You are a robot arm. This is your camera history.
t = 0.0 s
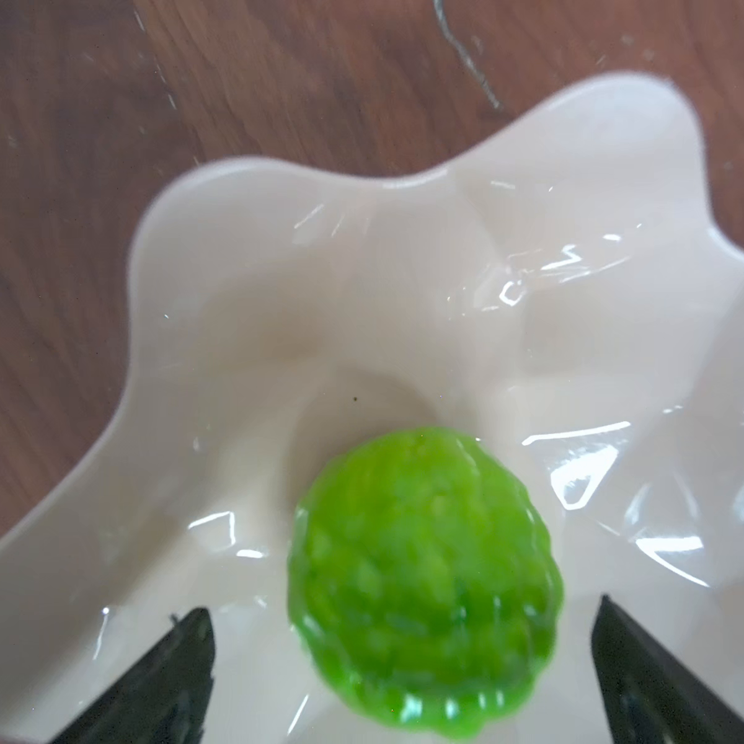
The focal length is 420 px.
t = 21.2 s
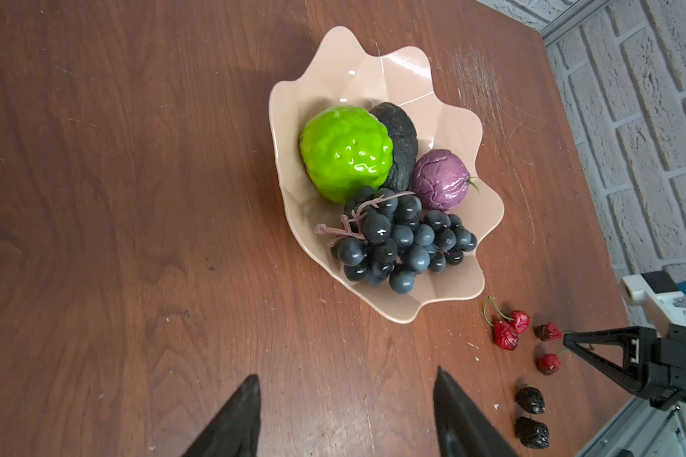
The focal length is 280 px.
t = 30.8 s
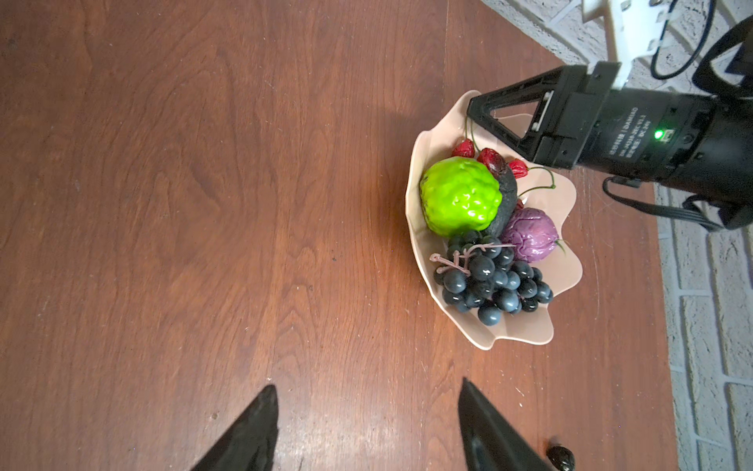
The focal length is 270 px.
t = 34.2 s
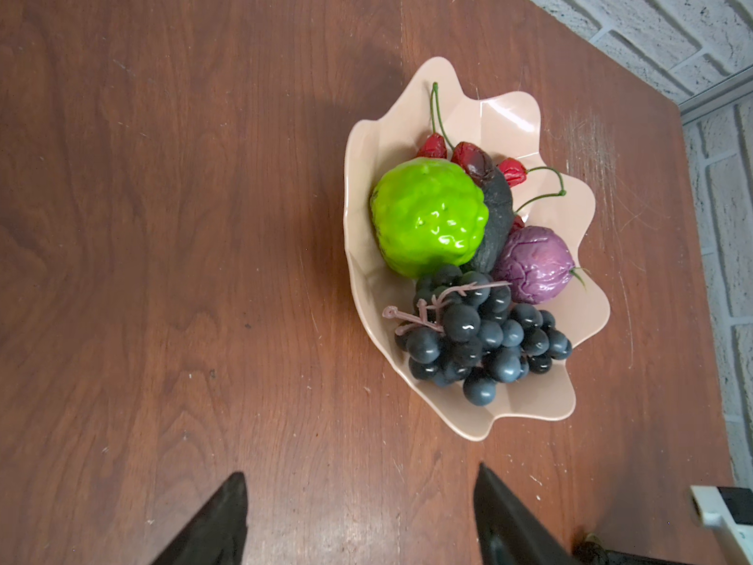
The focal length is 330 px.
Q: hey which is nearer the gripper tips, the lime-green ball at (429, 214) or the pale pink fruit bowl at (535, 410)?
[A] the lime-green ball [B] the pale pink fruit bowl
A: A
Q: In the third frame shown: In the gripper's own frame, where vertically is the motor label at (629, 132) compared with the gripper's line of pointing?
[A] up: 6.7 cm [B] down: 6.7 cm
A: A
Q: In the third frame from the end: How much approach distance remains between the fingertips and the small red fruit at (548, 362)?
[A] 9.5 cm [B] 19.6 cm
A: B
